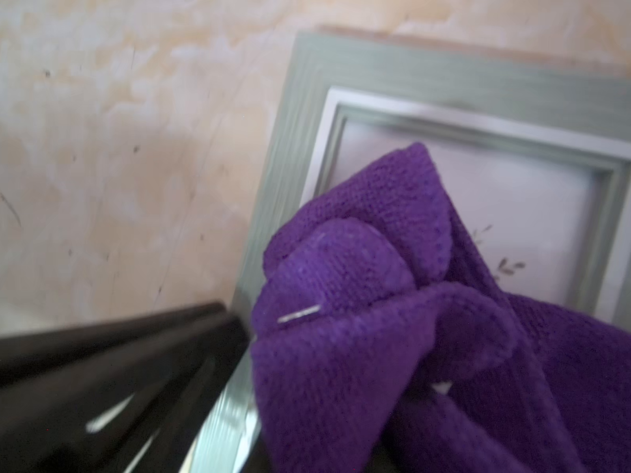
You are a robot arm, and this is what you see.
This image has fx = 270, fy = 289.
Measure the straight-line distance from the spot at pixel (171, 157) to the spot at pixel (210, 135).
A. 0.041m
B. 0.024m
B
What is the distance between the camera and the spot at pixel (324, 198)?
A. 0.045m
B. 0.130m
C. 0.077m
C
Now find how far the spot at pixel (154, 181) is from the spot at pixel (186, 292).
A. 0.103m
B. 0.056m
B
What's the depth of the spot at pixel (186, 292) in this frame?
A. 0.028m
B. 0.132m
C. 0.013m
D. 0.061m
B
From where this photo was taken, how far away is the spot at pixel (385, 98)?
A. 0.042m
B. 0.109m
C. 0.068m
B
